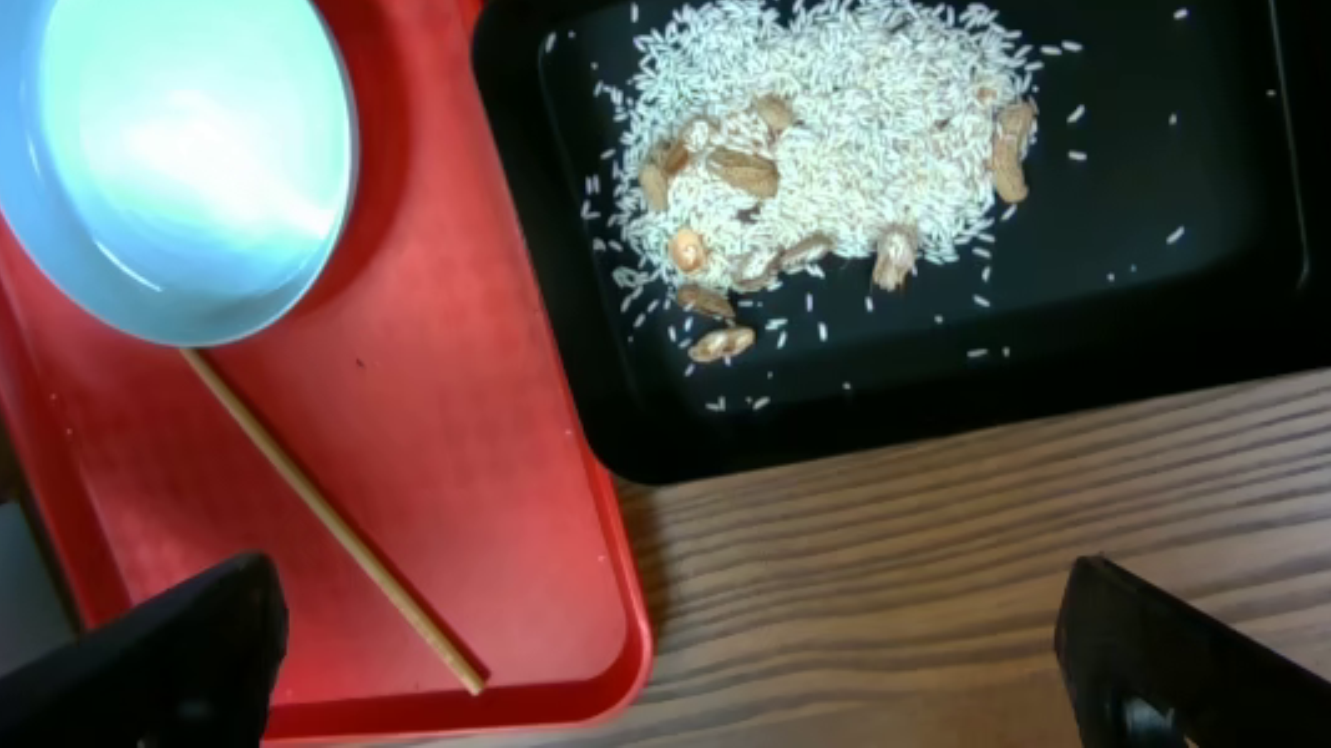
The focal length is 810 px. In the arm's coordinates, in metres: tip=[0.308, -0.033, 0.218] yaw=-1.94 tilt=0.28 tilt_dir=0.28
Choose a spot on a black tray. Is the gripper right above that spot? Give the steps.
Black tray: at (1284, 287)
Where the gripper would land: (775, 272)
Offset right in the picture ~ 0.177 m
Offset up in the picture ~ 0.001 m
Picture right, in the arm's axes = (cos(yaw), sin(yaw)) = (cos(-1.94), sin(-1.94)) = (-0.361, -0.933)
Picture up, in the arm's axes = (-sin(yaw), cos(yaw)) = (0.933, -0.361)
Move = offset right * picture right + offset up * picture up = 0.177 * (-0.361, -0.933) + 0.001 * (0.933, -0.361) = (-0.063, -0.166) m
New position = tip + move = (0.308, -0.033) + (-0.063, -0.166) = (0.245, -0.199) m
Distance to move = sqrt((-0.063)**2 + (-0.166)**2) = 0.178 m
Lined up (within 0.02 m)? 0.178 >= 0.02, so no
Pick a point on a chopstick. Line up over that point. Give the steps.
Chopstick: at (233, 402)
Where the gripper would land: (775, 272)
Offset right in the picture ~ -0.250 m
Offset up in the picture ~ -0.072 m
Picture right, in the arm's axes = (cos(yaw), sin(yaw)) = (cos(-1.94), sin(-1.94)) = (-0.361, -0.933)
Picture up, in the arm's axes = (-sin(yaw), cos(yaw)) = (0.933, -0.361)
Move = offset right * picture right + offset up * picture up = -0.250 * (-0.361, -0.933) + (-0.072) * (0.933, -0.361) = (0.023, 0.259) m
New position = tip + move = (0.308, -0.033) + (0.023, 0.259) = (0.331, 0.226) m
Distance to move = sqrt(0.023**2 + 0.259**2) = 0.260 m
Lined up before the move (within 0.02 m)? 0.260 >= 0.02, so no
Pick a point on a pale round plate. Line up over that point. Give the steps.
Pale round plate: at (165, 120)
Where the gripper would land: (775, 272)
Offset right in the picture ~ -0.265 m
Offset up in the picture ~ 0.057 m
Picture right, in the arm's axes = (cos(yaw), sin(yaw)) = (cos(-1.94), sin(-1.94)) = (-0.361, -0.933)
Picture up, in the arm's axes = (-sin(yaw), cos(yaw)) = (0.933, -0.361)
Move = offset right * picture right + offset up * picture up = -0.265 * (-0.361, -0.933) + 0.057 * (0.933, -0.361) = (0.149, 0.227) m
New position = tip + move = (0.308, -0.033) + (0.149, 0.227) = (0.457, 0.194) m
Distance to move = sqrt(0.149**2 + 0.227**2) = 0.272 m
Lined up before the move (within 0.02 m)? 0.272 >= 0.02, so no
